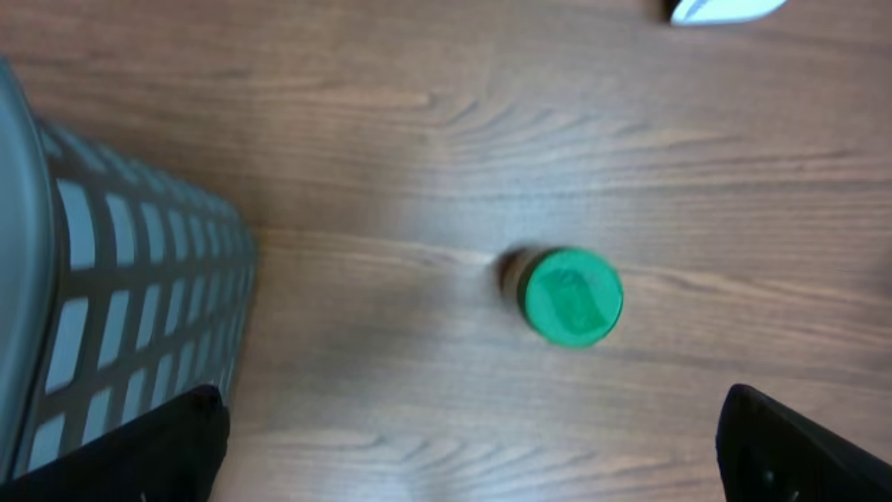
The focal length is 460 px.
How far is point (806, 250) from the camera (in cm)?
39.1
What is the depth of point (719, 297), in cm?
38.7
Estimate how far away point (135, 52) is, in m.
0.355
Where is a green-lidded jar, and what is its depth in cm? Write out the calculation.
Position in the image: (562, 280)
Endpoints: (563, 248), (563, 345)
Size in pixels = 345 − 248 = 97 px
Physical size ≈ 6.2 cm
Depth = focal length × physical size / size in pixels = 460 × 6.2 / 97 = 29.4 cm
